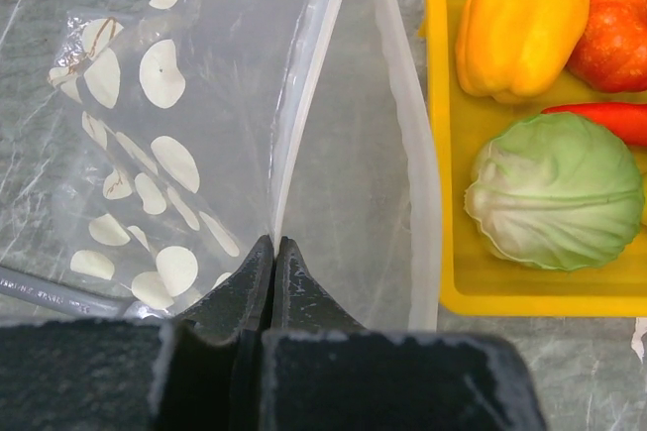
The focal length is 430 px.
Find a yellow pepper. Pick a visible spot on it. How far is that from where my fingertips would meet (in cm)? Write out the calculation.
Where the fingertips would meet: pixel (280, 246), depth ≈ 14.9 cm
Yellow pepper: pixel (525, 10), depth ≈ 26.2 cm
Forward = object depth - fingertip depth = 26.2 - 14.9 = 11.3 cm
Right of the fingertips ≈ 14.7 cm
Down from the fingertips ≈ -13.2 cm
Straight-line distance = √(forward² + right² + down²) = √(11.3² + 14.7² + (-13.2)²) = 22.8 cm
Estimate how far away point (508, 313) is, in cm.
25.0
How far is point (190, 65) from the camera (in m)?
0.329
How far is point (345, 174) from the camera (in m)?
0.325
